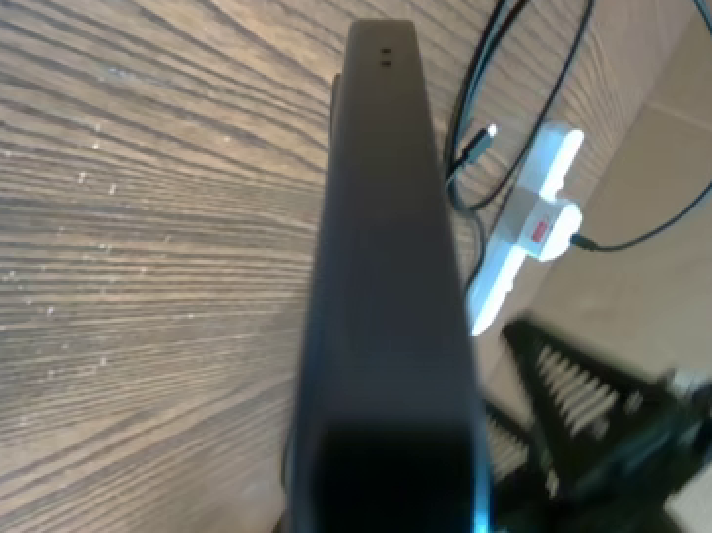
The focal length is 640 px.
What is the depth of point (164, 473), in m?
0.317
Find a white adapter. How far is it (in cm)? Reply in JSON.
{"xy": [539, 221], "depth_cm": 54.0}
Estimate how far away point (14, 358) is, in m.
0.200
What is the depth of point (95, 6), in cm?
16.2
